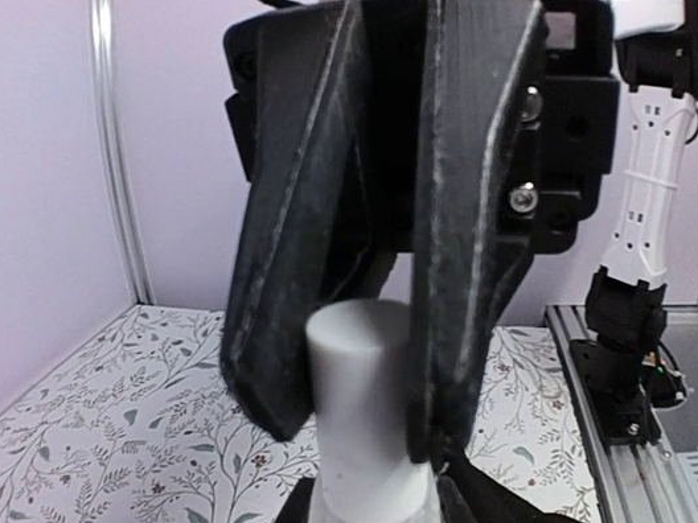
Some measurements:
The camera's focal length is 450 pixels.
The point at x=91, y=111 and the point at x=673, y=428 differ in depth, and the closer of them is the point at x=673, y=428.
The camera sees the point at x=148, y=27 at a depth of sixty-four centimetres.
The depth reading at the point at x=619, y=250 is thirty-eight centimetres.
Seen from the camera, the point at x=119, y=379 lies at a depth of fifty-five centimetres.
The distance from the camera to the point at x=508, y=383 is fifty centimetres.
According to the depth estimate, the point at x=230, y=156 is sixty-nine centimetres from the camera.
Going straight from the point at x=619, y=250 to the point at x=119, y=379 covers sixty-two centimetres.
